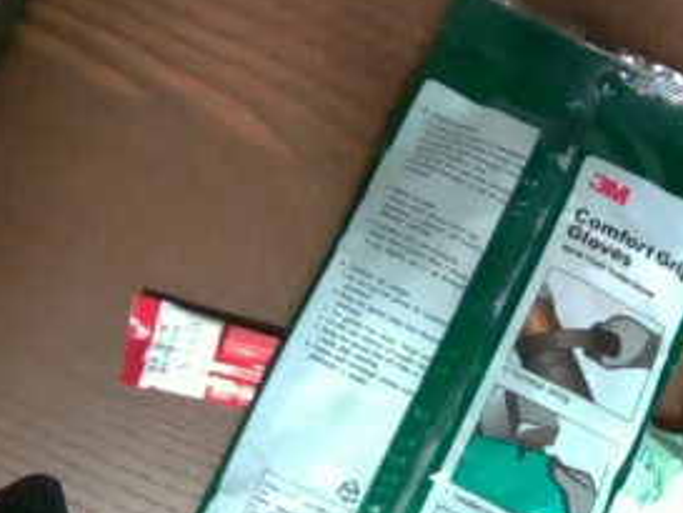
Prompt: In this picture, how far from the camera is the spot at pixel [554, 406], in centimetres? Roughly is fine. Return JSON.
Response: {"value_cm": 29}

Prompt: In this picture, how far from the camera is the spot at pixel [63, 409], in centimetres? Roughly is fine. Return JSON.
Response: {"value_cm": 32}

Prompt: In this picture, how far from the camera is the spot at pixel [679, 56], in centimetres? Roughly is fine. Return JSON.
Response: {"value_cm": 33}

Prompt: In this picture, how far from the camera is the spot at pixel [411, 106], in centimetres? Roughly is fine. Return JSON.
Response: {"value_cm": 31}

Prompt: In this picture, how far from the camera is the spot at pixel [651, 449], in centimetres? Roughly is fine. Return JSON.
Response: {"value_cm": 29}

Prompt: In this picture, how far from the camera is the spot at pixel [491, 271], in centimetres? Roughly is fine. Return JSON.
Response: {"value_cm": 30}

